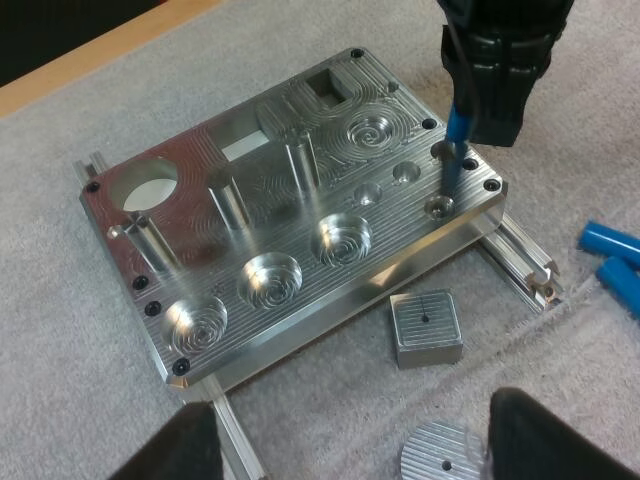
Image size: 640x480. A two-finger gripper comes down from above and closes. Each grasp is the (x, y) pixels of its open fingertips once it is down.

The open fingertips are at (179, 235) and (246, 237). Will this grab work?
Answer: No

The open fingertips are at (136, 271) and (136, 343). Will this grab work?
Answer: No

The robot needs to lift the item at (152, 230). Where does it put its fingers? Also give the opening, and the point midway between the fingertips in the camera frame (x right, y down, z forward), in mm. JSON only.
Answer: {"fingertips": [[150, 273], [159, 226]], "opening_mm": 34, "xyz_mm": [-109, -1, 376]}

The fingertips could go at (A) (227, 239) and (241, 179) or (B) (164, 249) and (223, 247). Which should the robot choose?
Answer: A

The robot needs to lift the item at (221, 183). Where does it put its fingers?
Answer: [[203, 220], [259, 197]]

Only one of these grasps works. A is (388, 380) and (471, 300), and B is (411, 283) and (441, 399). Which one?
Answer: A

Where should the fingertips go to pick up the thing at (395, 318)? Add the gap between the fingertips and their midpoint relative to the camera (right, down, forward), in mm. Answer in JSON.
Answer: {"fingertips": [[378, 367], [468, 300]], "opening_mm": 76, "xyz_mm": [60, 54, 397]}

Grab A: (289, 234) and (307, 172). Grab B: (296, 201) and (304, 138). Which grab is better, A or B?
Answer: B

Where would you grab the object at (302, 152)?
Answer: [[290, 197], [317, 141]]

